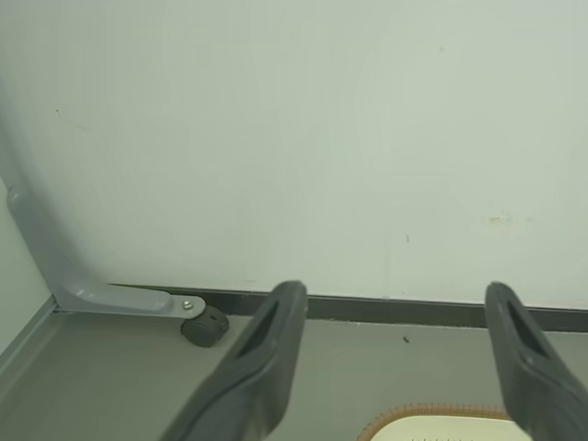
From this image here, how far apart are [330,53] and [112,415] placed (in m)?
0.526

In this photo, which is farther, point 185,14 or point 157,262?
point 157,262

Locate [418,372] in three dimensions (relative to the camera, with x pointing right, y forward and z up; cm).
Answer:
(18.0, 62.2, -22.3)

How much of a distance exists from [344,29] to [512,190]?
284 millimetres

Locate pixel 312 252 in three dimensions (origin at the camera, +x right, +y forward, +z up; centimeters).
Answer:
(2.8, 66.3, -4.7)

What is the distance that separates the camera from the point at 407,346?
0.665 m

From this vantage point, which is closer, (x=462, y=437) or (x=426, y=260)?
(x=462, y=437)

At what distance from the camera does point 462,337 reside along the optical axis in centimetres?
66.8

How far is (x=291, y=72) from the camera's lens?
1.762ft

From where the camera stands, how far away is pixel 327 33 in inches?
19.98

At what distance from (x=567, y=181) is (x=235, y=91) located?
1.392 feet

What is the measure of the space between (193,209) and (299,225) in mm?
143

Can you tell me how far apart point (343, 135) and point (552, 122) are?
0.825ft

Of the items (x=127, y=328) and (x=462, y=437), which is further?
(x=127, y=328)

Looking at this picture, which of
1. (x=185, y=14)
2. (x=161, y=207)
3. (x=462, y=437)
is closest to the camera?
(x=462, y=437)

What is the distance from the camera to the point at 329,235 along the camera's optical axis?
0.645 meters

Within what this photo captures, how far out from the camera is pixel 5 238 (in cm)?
62.5

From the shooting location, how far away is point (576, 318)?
0.639 metres

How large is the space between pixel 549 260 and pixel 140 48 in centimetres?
58.7

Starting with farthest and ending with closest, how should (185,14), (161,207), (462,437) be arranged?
(161,207) → (185,14) → (462,437)

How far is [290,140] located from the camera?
0.581 metres

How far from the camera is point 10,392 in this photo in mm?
655

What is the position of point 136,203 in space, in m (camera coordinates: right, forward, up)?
(-0.207, 0.668, 0.021)
